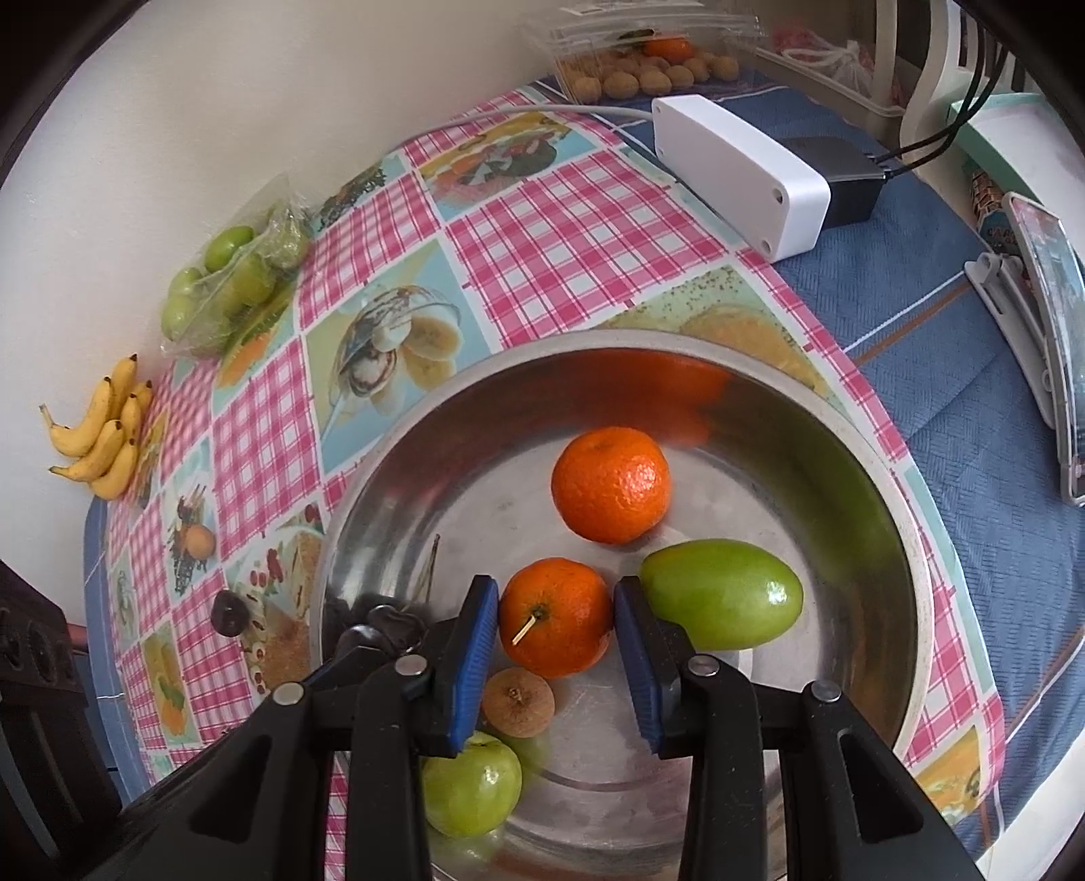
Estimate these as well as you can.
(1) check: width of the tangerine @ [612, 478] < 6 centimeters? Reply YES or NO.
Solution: YES.
